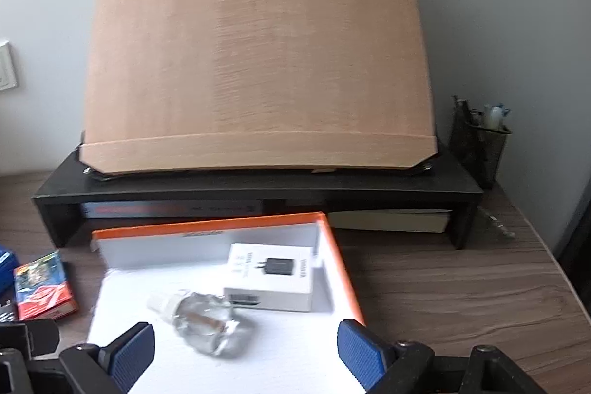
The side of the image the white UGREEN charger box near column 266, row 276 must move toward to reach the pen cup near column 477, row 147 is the right.
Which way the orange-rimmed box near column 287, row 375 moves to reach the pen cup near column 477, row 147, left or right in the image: right.
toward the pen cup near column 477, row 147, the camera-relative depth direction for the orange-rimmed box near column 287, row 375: farther
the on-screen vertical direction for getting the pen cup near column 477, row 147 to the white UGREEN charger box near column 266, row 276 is down
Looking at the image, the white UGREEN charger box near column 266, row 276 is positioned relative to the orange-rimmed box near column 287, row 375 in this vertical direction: up.
